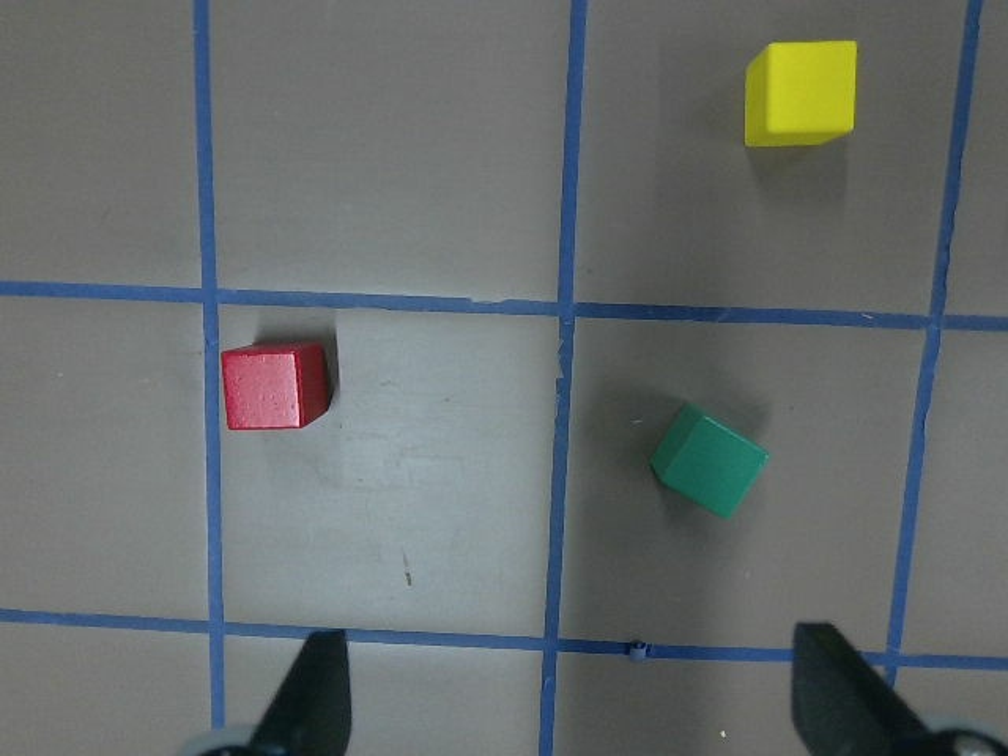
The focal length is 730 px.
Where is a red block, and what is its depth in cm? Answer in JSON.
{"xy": [274, 381], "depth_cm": 44.1}
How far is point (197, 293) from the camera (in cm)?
48.7
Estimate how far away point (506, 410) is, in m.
0.494
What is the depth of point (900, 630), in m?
0.513
